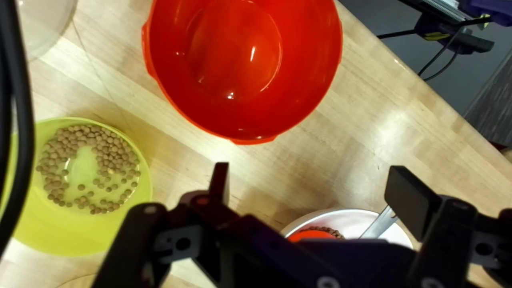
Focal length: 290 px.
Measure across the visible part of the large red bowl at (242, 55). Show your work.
True span ~ 13.5 cm
Edges: (149, 72), (335, 72)
Apparent span = 335 - 149 = 186 px
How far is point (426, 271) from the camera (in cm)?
7.3
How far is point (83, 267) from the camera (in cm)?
29.7
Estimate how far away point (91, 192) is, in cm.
28.0
